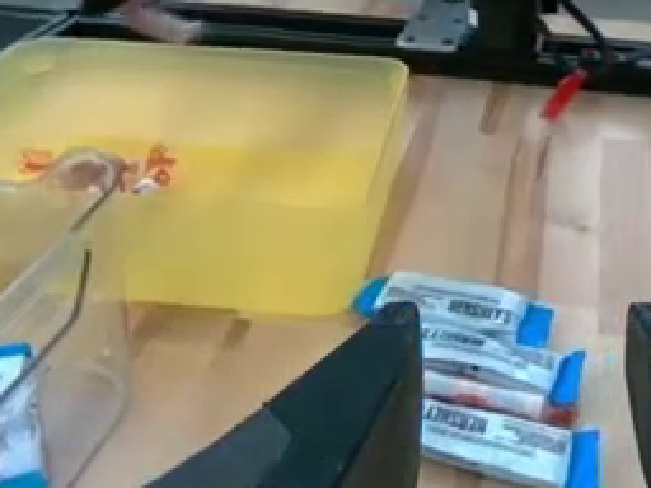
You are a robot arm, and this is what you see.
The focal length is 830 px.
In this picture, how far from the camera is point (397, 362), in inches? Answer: 3.4 in
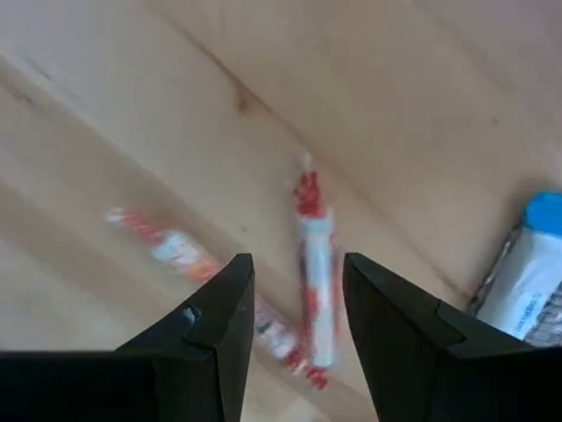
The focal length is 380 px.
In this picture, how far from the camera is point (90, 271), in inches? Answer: 6.0 in
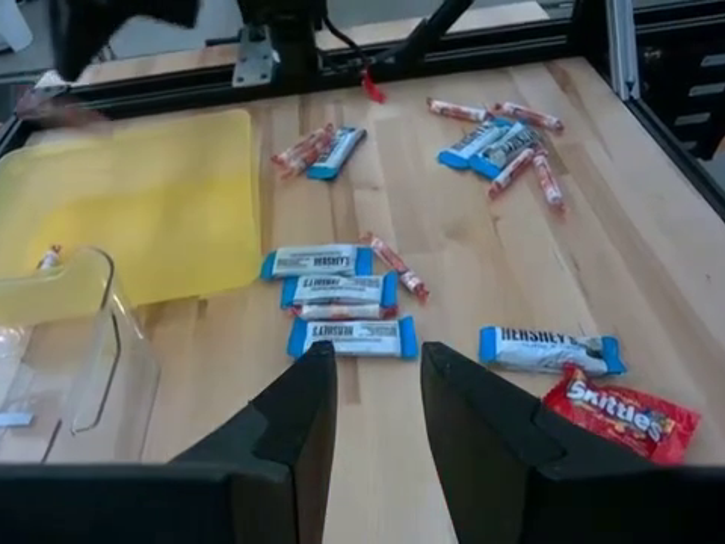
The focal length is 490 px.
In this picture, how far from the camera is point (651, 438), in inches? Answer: 11.7 in
